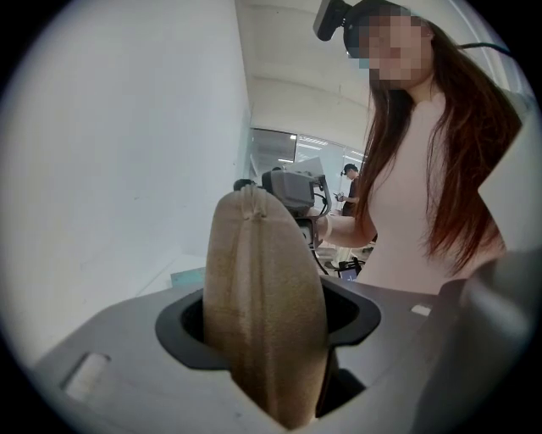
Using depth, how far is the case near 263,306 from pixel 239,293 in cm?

1.5 cm

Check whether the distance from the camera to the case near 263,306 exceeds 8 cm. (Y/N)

N

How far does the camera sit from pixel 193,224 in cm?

74.6 cm

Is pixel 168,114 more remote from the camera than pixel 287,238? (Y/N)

Y

